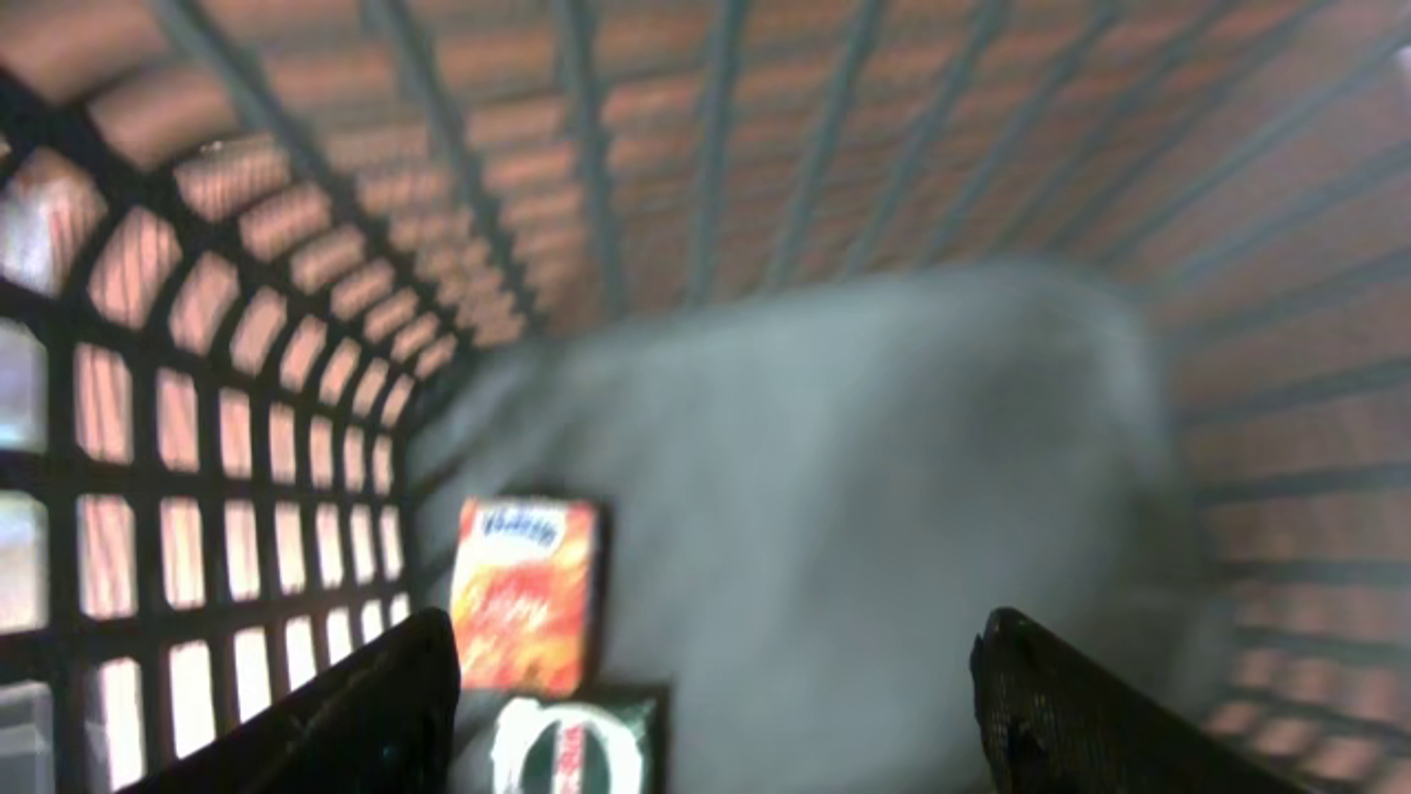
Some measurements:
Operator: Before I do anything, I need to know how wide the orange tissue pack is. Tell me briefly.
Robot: 6 cm, roughly.
